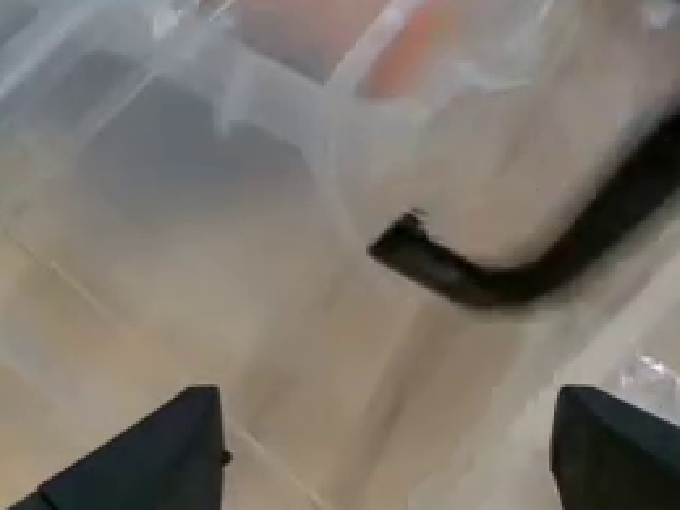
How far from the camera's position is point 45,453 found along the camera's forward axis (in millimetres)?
268

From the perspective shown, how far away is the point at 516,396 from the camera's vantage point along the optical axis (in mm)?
333

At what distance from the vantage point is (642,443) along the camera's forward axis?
8.5 centimetres

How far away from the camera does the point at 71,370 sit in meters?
0.287

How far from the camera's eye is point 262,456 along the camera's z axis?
290mm

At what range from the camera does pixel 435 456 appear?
1.011 ft

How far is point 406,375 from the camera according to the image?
32.5 centimetres

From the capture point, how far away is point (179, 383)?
296 mm

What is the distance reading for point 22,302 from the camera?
0.297 m
